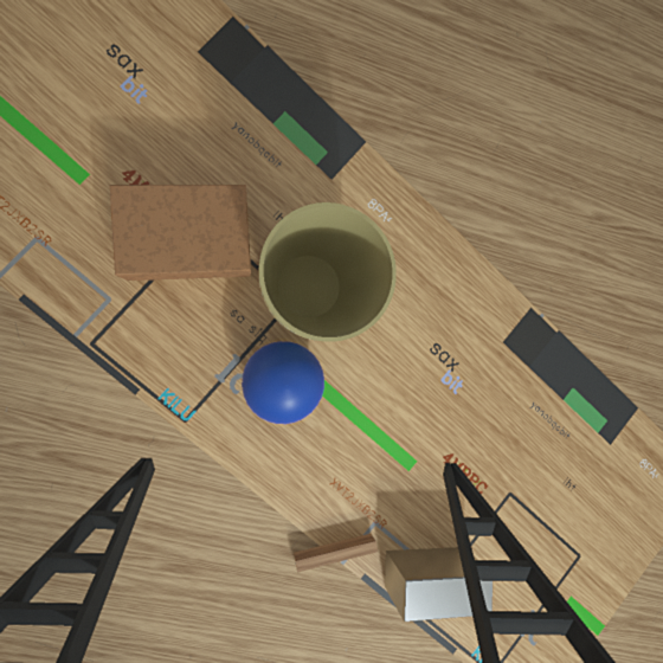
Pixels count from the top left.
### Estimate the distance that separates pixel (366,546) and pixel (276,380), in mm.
151 millimeters

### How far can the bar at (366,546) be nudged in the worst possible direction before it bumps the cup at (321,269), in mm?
161 millimeters

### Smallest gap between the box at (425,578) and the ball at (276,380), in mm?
129 millimeters

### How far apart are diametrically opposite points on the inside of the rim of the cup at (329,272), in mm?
74 millimeters

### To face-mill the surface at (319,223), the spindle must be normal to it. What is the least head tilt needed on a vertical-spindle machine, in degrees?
84°

